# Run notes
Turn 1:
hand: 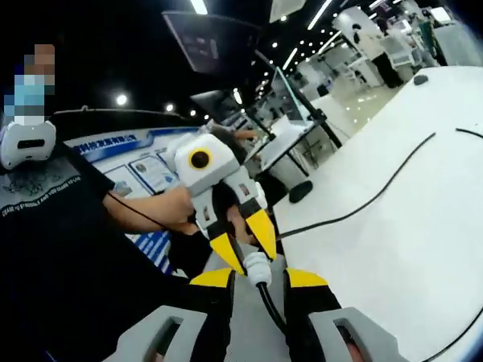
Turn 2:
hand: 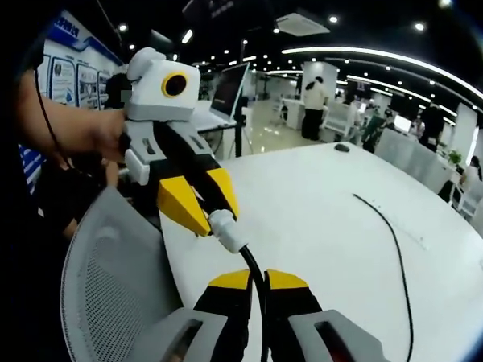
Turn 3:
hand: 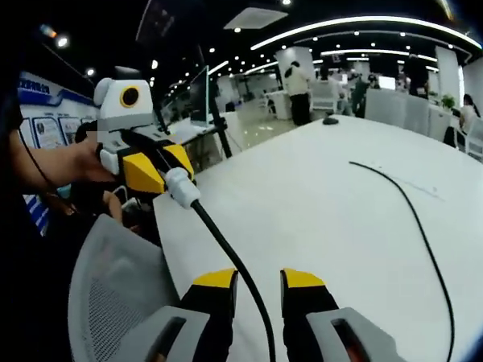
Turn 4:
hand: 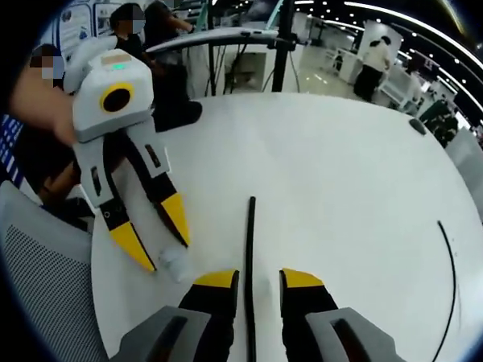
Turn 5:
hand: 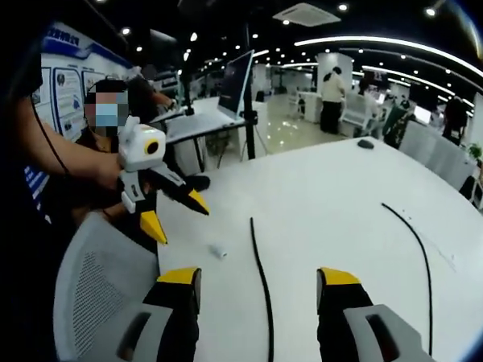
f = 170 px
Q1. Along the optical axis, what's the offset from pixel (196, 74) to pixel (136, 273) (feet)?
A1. -14 ft

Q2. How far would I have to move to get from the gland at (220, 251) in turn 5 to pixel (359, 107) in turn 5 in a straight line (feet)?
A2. 10 ft

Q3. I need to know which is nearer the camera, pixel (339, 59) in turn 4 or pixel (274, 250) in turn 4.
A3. Pixel (274, 250) in turn 4

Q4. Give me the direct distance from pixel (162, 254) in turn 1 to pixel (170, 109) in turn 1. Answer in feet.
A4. 9 ft

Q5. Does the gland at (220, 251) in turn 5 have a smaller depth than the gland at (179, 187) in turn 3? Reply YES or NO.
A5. NO

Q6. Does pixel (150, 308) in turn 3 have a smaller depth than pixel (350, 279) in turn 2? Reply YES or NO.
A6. YES

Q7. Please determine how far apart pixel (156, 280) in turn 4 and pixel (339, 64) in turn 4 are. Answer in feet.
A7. 15 ft

